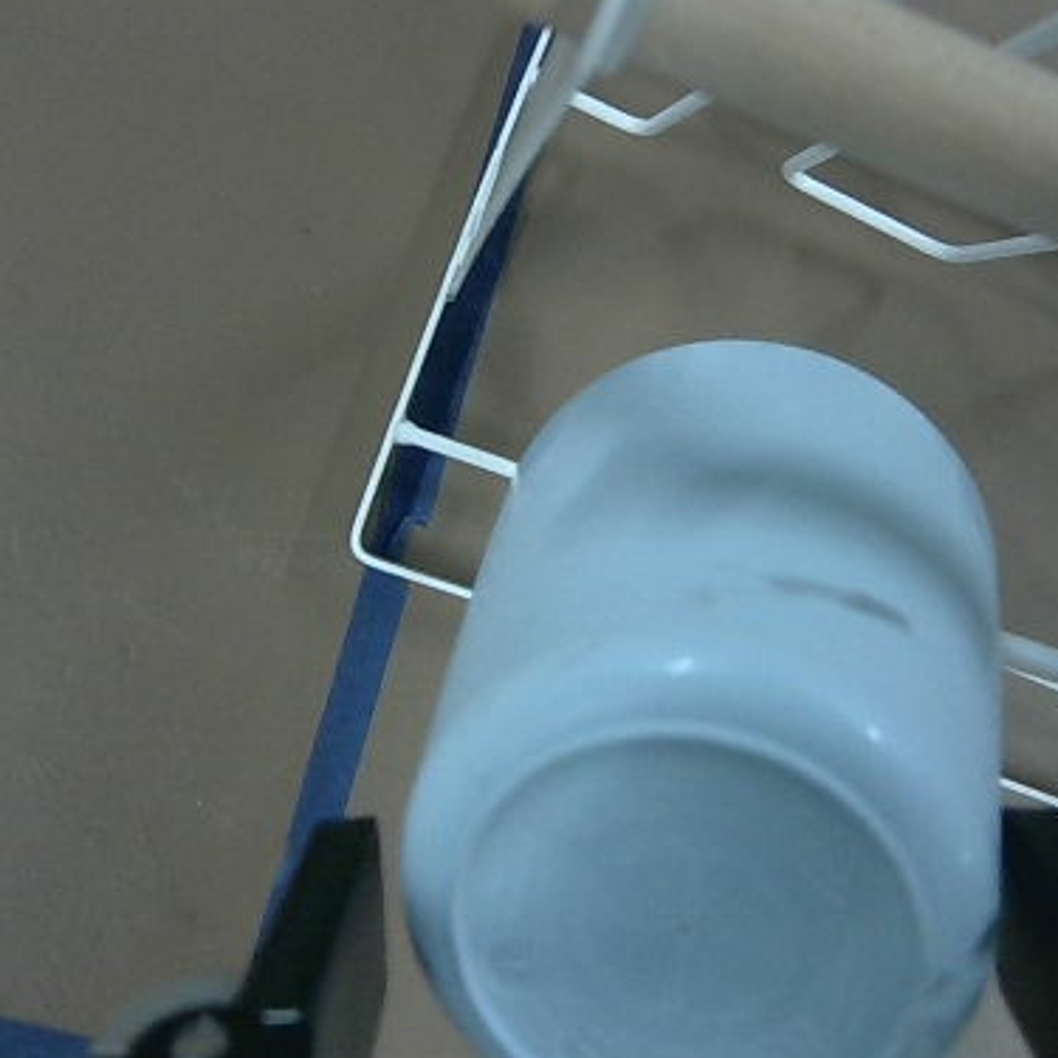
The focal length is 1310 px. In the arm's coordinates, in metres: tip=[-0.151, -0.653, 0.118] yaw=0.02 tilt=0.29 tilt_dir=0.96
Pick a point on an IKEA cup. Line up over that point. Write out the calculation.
IKEA cup: at (706, 706)
Where the gripper would land: (683, 867)
Offset right in the image ~ -0.009 m
Offset up in the image ~ 0.024 m
Image right, in the arm's axes = (cos(yaw), sin(yaw)) = (cos(0.02), sin(0.02)) = (1.000, 0.020)
Image up, in the arm's axes = (-sin(yaw), cos(yaw)) = (-0.020, 1.000)
Move = offset right * image right + offset up * image up = -0.009 * (1.000, 0.020) + 0.024 * (-0.020, 1.000) = (-0.009, 0.024) m
New position = tip + move = (-0.151, -0.653) + (-0.009, 0.024) = (-0.160, -0.629) m
Distance to move = sqrt((-0.009)**2 + 0.024**2) = 0.026 m
Lined up to begin with (within 0.02 m)? 0.026 >= 0.02, so no
